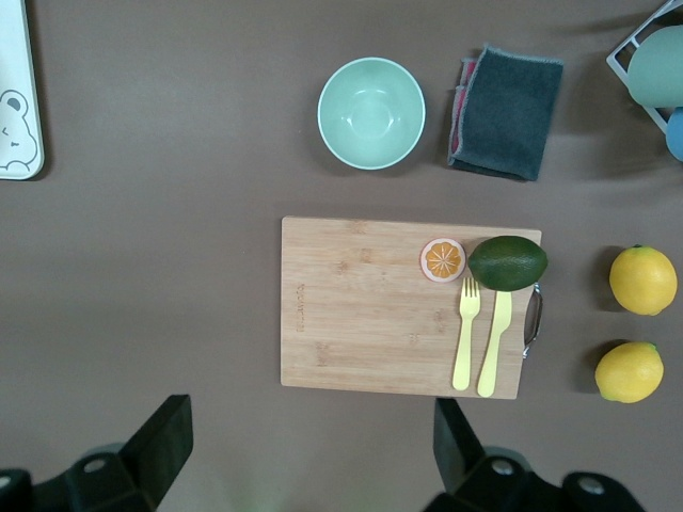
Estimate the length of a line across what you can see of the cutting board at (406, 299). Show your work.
Real size ≈ 23.7 cm
Endpoints: (401, 392), (411, 223)
Apparent size = √((411 − 401)² + (392 − 223)²) = 169 px
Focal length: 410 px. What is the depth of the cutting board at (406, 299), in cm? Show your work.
Depth = focal length × real size / apparent size = 410 × 23.7 / 169 = 57.5 cm
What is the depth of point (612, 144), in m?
0.501
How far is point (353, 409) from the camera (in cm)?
59.2
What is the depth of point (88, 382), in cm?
60.7
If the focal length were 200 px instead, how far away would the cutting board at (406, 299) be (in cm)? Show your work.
Depth = focal length × real size / apparent size = 200 × 23.7 / 169 = 28.0 cm
